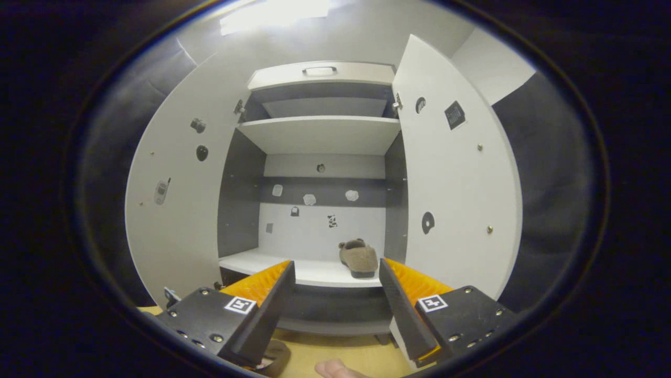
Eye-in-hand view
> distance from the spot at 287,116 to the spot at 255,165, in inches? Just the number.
11.6
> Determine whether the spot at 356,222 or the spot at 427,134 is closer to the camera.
spot at 427,134
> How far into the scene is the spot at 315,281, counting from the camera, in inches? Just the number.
13.4
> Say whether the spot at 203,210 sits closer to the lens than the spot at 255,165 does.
Yes.
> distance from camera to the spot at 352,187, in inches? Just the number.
25.6
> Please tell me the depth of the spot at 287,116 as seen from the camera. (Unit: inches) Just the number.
26.2
